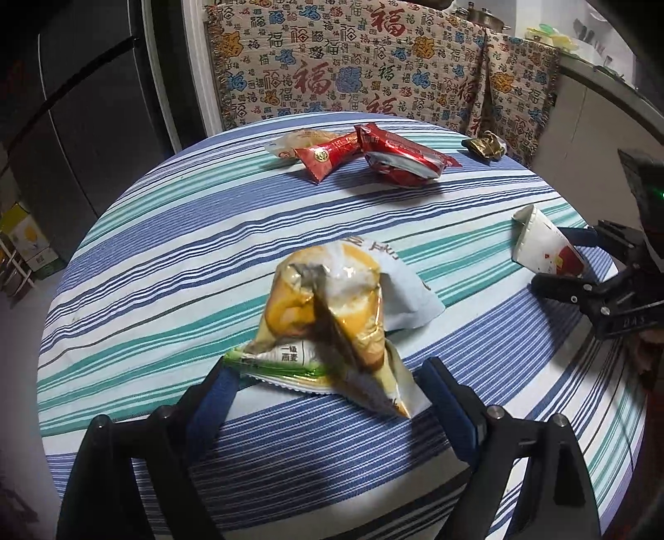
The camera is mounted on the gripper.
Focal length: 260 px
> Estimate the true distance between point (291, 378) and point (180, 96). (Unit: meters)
The direct distance between point (291, 378) and point (180, 96) works out to 0.818 m.
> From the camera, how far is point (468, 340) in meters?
Point (468, 340) is at a depth of 0.126 m.
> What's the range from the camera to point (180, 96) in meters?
The camera's distance to point (180, 96) comes out to 0.492 m.
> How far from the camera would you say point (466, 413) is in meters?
Point (466, 413) sits 0.069 m from the camera.
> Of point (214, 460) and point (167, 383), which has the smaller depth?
Between point (214, 460) and point (167, 383), the one that comes first in depth is point (214, 460).
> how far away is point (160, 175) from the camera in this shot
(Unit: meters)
The estimated depth of point (160, 175) from the camera is 0.256 m.
